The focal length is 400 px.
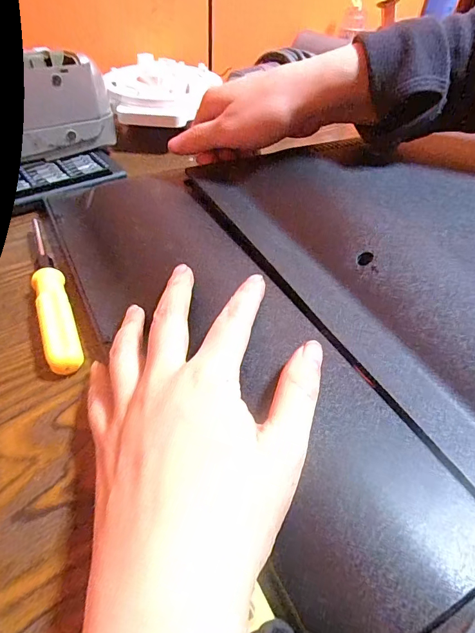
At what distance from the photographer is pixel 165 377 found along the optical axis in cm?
16.4

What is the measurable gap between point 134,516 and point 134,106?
41.3 cm

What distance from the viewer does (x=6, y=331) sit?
0.817 feet

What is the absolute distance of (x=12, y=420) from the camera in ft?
0.68

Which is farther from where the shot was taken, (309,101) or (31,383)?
(309,101)

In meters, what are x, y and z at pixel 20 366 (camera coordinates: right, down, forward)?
(-0.126, 0.029, 0.231)

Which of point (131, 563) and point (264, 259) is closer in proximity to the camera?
point (131, 563)

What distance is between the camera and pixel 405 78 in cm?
23.4

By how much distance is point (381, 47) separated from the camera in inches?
9.26

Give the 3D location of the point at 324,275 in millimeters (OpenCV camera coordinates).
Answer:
(48, -23, 219)

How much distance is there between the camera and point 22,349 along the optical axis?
9.44 inches

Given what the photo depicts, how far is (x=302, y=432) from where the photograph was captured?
0.15 m

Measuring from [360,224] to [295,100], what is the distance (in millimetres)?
94

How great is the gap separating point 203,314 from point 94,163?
0.27 m

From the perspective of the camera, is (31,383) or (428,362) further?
(31,383)

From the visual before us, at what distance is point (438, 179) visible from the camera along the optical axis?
260 mm

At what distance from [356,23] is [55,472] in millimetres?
724

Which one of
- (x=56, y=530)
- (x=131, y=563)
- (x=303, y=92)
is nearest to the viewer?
(x=131, y=563)

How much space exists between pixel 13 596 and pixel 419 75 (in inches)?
12.75

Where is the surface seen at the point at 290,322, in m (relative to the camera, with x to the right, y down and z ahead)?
(0.027, 0.003, 0.202)

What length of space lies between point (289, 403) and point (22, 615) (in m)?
0.13

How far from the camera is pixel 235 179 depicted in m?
0.28

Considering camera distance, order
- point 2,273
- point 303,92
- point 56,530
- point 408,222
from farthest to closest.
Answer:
1. point 2,273
2. point 303,92
3. point 408,222
4. point 56,530
